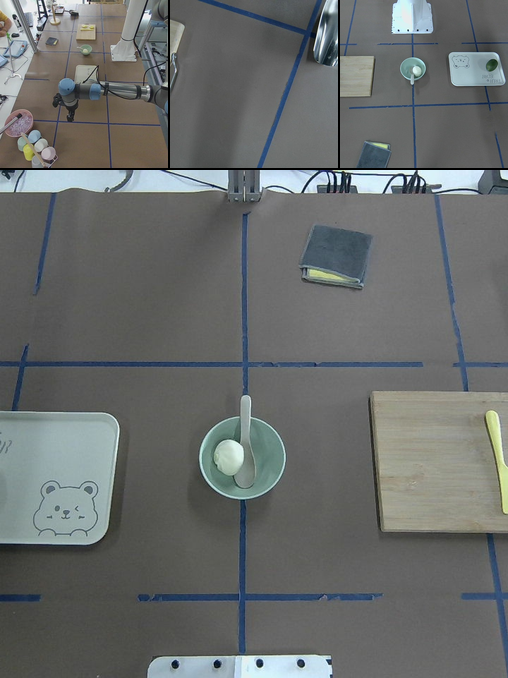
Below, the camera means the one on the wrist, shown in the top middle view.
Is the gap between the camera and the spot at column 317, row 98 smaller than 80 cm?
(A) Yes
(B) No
A

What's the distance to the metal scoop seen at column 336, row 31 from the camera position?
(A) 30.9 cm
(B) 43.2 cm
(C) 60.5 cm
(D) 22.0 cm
A

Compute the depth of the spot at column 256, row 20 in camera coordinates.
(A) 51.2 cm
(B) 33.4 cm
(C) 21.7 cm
B

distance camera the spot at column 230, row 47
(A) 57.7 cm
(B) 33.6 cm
B

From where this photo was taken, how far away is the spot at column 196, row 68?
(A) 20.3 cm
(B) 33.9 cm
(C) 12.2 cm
B

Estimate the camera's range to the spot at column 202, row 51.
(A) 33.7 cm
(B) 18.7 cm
A

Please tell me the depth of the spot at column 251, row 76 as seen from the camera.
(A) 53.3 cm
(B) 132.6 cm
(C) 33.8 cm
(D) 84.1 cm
C

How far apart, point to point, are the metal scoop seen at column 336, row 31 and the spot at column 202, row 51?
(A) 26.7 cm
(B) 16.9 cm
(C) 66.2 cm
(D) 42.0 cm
A

